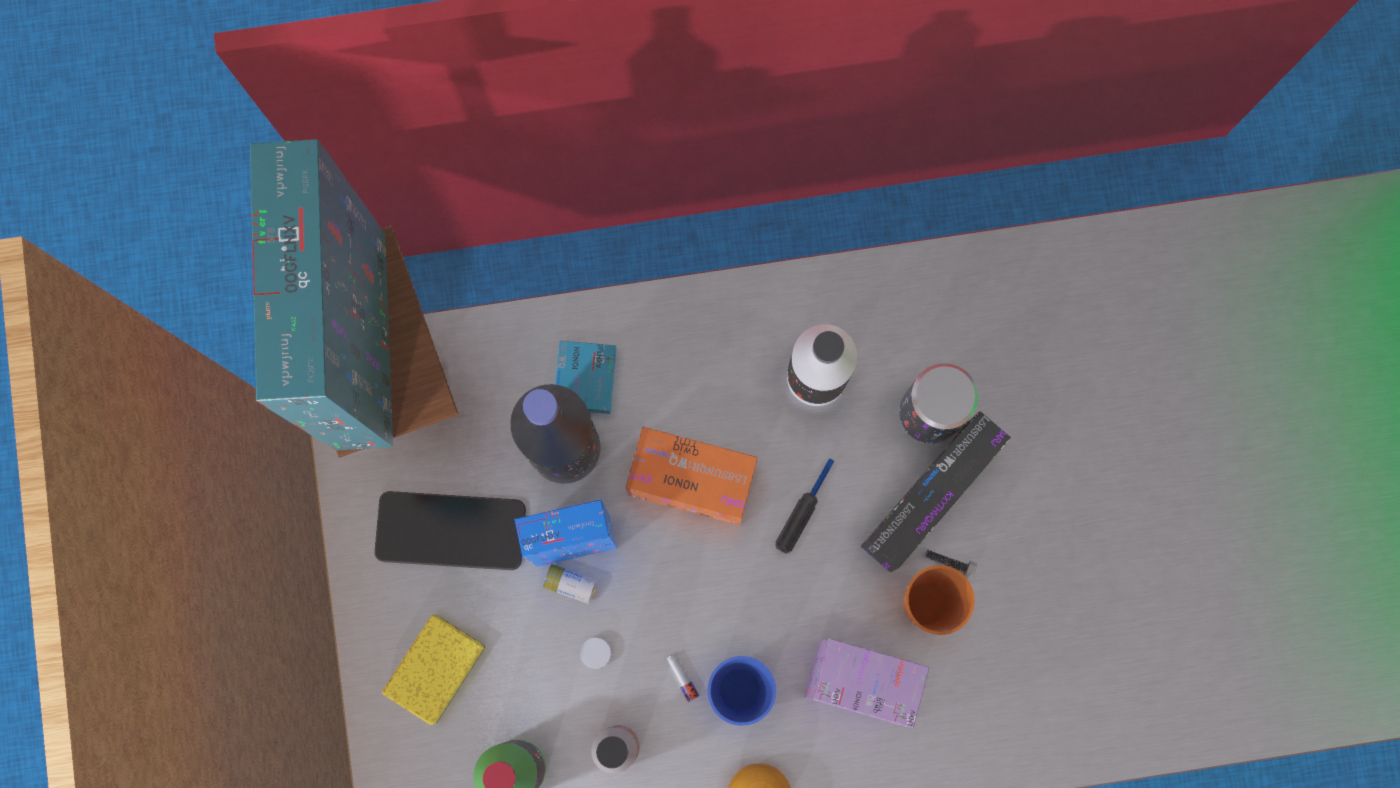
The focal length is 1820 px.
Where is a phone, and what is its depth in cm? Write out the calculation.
Pixel: (448, 530)
Edge pixels: (447, 565), (452, 495)
Apparent size = sqrt((452 - 447)**2 + (565 - 495)**2) = 70 px
Actual size ~ 7.2 cm
Distance = focal length * actual size / apparent size = 1820 * 7.2 / 70 = 187.2 cm
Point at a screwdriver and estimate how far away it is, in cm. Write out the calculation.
Pixel: (801, 515)
Edge pixels: (780, 551), (831, 459)
Apparent size = sqrt((831 - 780)**2 + (551 - 459)**2) = 105 px
Actual size ~ 11.0 cm
Distance = focal length * actual size / apparent size = 1820 * 11.0 / 105 = 190.7 cm
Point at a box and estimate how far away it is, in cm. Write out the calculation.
Pixel: (588, 372)
Edge pixels: (556, 374), (613, 379)
Apparent size = sqrt((613 - 556)**2 + (379 - 374)**2) = 57 px
Actual size ~ 6.1 cm
Distance = focal length * actual size / apparent size = 1820 * 6.1 / 57 = 194.8 cm
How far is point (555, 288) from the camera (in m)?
2.67
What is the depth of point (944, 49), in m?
2.11
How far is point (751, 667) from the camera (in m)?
1.83
